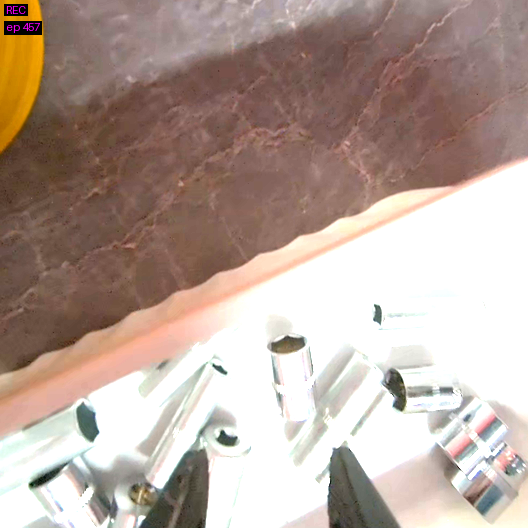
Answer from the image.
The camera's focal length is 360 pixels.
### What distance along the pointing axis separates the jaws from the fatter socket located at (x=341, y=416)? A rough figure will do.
around 41 mm

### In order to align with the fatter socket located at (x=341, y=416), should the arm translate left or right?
right

